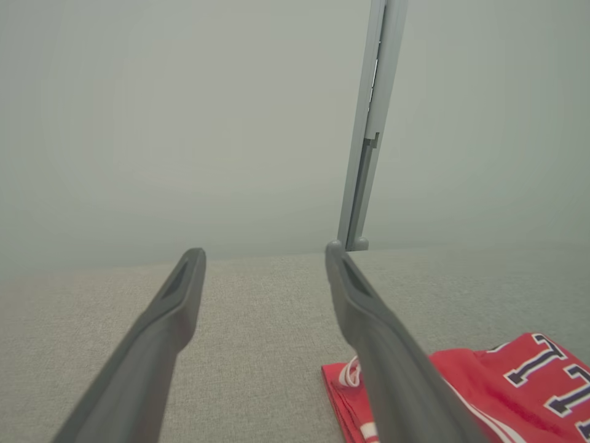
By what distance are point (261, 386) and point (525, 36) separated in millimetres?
895

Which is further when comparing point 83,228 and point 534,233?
point 534,233

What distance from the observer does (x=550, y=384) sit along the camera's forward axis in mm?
217

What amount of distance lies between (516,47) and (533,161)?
300mm

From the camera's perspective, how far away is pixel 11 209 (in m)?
0.54

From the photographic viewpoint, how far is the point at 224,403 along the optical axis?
213 mm

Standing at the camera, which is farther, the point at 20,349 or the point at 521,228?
the point at 521,228

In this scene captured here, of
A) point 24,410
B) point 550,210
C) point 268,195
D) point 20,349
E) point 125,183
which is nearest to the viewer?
point 24,410

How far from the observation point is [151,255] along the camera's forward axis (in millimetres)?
655

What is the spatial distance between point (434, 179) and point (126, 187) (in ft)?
2.37

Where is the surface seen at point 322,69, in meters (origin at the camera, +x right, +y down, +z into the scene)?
(0.054, -0.303, 0.615)

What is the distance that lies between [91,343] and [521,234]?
3.588 feet

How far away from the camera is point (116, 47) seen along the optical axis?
500 millimetres

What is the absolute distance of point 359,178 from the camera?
0.74 m

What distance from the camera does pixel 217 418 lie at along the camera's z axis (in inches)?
7.98

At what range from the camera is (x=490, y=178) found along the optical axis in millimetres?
823

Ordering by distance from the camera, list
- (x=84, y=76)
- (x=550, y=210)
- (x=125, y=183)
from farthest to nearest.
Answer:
1. (x=550, y=210)
2. (x=125, y=183)
3. (x=84, y=76)

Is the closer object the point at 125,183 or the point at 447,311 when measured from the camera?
the point at 447,311

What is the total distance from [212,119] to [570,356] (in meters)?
0.60

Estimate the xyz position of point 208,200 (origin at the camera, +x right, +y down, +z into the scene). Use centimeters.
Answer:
(-19.0, -4.7, 64.7)

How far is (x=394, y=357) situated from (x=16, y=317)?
0.39 meters

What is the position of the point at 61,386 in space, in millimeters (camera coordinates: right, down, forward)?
(-186, 132, 214)

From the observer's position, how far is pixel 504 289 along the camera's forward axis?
38.9cm
